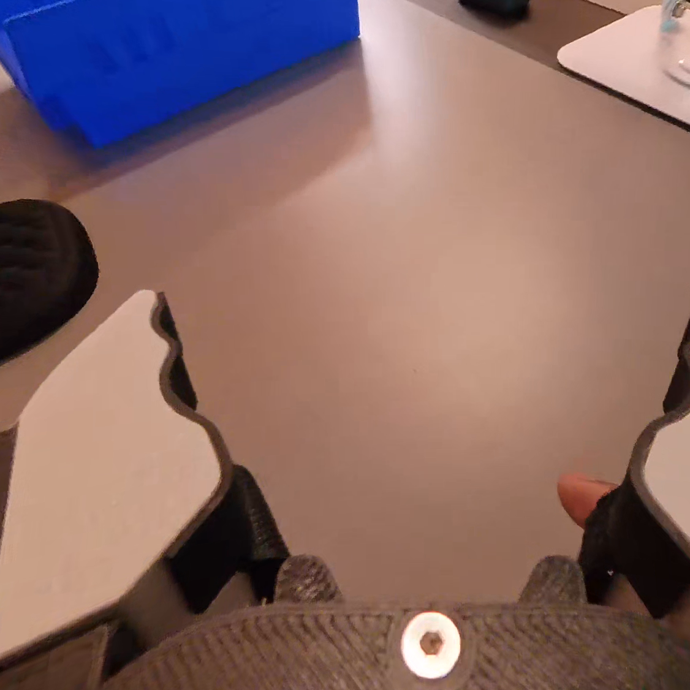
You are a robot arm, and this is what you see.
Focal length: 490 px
Identify the one closer to the camera: the spot at pixel <141, 435> or the spot at pixel <268, 166>.

Pretty sure it's the spot at pixel <141, 435>.

Which one is more distant from the lens: the spot at pixel <614, 448> or the spot at pixel <486, 358>?

Probably the spot at pixel <486, 358>.

Is the spot at pixel <536, 293> located more distant from the camera compared to the spot at pixel <578, 449>?

yes

Depth reading at the spot at pixel <450, 442>?

It's roughly 22.8 centimetres from the lens.

